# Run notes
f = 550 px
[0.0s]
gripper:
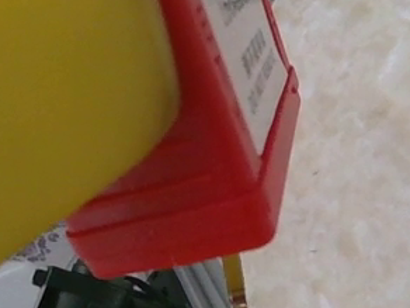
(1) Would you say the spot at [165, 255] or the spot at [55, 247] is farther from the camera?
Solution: spot at [55, 247]
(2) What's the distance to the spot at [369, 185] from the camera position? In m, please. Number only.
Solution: 0.407
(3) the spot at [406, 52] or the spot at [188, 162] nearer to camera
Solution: spot at [188, 162]
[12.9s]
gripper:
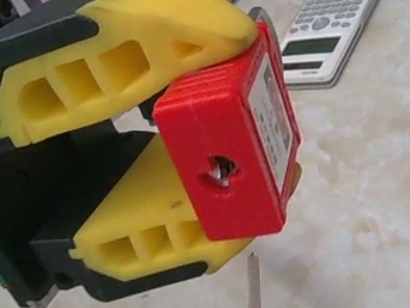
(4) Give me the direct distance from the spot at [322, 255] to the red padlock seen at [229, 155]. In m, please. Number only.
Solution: 0.266
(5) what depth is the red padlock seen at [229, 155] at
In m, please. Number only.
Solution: 0.122
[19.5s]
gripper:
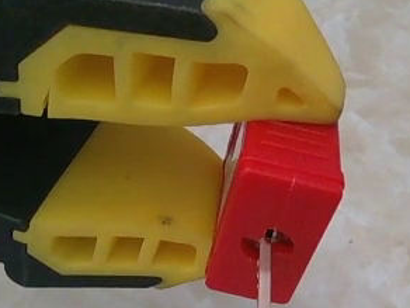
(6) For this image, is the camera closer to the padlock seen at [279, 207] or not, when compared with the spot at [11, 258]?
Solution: Yes.
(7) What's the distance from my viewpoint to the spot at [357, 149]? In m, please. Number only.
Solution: 0.346
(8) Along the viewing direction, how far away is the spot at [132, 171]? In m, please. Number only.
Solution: 0.141
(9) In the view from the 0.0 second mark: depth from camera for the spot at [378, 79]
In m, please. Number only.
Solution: 0.450
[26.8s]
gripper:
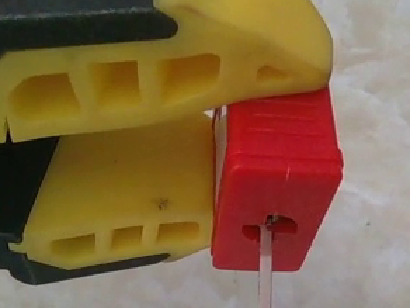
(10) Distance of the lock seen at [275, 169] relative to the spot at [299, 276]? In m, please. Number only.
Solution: 0.218
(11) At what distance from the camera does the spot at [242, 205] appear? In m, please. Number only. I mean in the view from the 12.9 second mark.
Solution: 0.128
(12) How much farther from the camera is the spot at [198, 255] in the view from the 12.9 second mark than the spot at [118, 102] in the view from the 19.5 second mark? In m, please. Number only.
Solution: 0.052
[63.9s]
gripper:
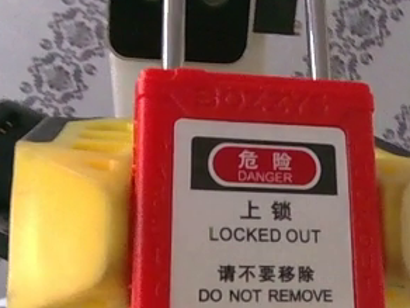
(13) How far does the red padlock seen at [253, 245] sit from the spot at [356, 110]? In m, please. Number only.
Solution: 0.028
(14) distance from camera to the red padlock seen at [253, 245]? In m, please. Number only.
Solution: 0.080
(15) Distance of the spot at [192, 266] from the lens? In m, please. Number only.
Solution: 0.078
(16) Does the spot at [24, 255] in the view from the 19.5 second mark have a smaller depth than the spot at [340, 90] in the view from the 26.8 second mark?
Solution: Yes.
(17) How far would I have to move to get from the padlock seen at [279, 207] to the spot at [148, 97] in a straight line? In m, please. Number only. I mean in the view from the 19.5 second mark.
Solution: 0.032
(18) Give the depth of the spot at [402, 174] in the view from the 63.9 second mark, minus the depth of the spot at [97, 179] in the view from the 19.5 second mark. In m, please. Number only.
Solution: -0.048
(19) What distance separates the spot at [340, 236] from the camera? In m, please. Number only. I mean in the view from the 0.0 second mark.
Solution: 0.408
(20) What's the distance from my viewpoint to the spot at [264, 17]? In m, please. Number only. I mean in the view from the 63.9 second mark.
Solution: 0.170
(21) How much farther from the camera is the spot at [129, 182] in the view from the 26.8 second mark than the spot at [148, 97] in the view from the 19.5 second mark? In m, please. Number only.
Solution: 0.024
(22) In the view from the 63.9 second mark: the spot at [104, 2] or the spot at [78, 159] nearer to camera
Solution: spot at [78, 159]
